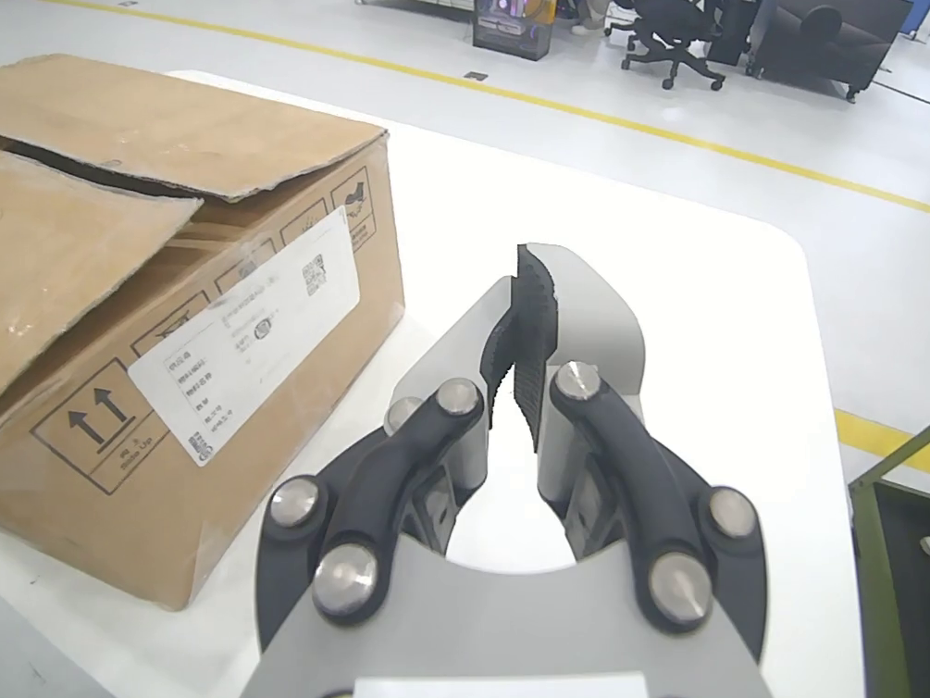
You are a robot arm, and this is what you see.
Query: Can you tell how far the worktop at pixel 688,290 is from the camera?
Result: 44.9 cm
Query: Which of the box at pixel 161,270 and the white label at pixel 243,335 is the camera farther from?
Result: the white label
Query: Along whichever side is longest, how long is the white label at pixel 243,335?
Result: 12.4 cm
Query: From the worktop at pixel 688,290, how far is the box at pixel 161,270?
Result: 41.8 cm
